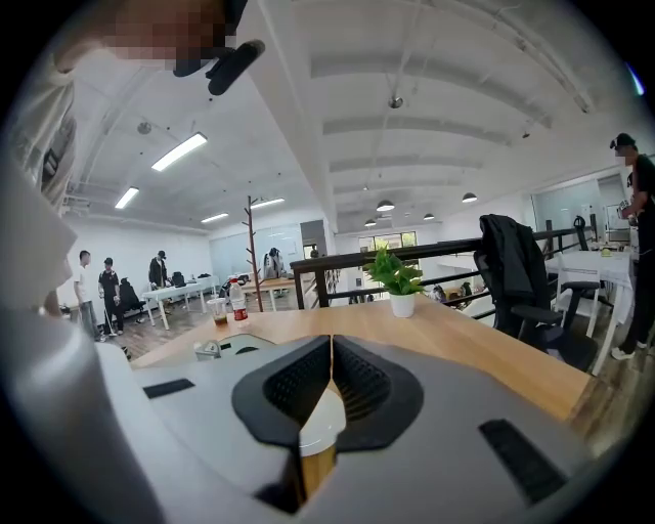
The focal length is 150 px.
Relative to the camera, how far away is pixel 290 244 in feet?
18.848

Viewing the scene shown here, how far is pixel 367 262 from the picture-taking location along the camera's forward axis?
908mm

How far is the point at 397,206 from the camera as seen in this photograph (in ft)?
21.940

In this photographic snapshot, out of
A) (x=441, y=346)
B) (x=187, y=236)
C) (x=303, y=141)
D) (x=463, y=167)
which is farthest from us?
(x=187, y=236)

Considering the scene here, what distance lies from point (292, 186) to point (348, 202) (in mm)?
2494

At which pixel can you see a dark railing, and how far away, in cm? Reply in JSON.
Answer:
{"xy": [430, 251], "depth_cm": 87.0}

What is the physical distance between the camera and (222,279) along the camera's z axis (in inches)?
229.29

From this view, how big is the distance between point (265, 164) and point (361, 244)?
530.5 cm

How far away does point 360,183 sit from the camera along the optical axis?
519.2 centimetres

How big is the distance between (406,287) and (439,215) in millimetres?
7932

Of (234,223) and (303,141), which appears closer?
(303,141)

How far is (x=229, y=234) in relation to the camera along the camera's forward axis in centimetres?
587.1

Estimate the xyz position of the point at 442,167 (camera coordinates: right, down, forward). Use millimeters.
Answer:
(3724, -3123, 4046)

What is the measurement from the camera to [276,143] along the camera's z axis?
2.948 metres

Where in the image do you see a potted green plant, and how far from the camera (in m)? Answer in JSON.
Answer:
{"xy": [393, 276], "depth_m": 0.555}

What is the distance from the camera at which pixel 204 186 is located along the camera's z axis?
12.505 ft

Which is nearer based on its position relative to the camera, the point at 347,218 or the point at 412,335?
the point at 412,335

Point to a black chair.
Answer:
[541,315]

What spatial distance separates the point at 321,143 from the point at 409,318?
13.030 ft

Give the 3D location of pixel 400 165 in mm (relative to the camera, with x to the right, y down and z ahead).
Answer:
(2103, -2885, 4017)
